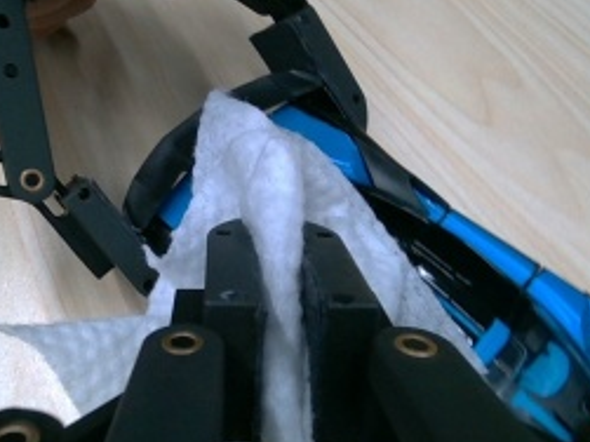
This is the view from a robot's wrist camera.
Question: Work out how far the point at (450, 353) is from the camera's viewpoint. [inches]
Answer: 2.6 in from the camera.

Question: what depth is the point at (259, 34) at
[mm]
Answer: Somewhere near 149 mm.

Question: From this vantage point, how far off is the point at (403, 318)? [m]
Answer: It's about 0.091 m away.

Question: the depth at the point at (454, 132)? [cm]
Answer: Around 18.2 cm.

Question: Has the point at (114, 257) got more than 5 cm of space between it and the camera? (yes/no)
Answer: yes

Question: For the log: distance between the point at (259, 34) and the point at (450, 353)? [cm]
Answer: I'd say 11.2 cm.

